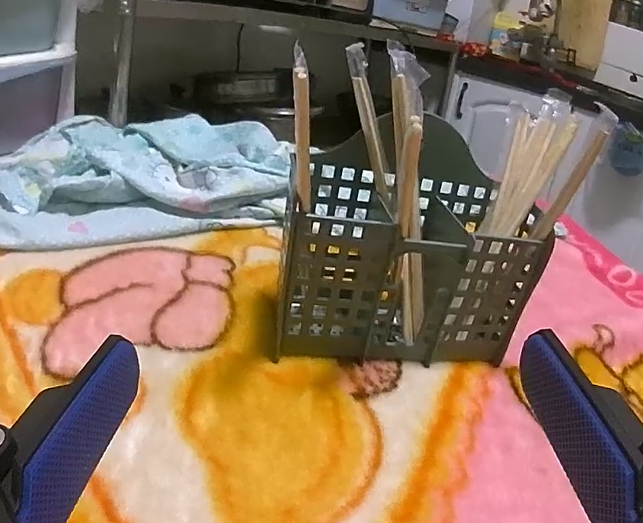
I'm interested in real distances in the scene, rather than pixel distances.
Please compute the straight-line distance between point <356, 248> and point <329, 194>. 7.1 cm
Find the distance between point <356, 248> and the camera. 27.6 cm
Judge whether point <87, 323> lies more than 60 cm away from the camera. Answer yes or no. No
Let me know the depth of point <453, 508>. 22.3 cm
how far away is point <266, 241> from the camera in this shot 44.7 cm
Point <520, 47> nearer to the lens than point <24, 424>? Answer yes or no. No
How far from the camera would you say point <329, 194> is? 33.3 cm
What distance separates point <520, 47> from point <87, 323>? 196.3 cm
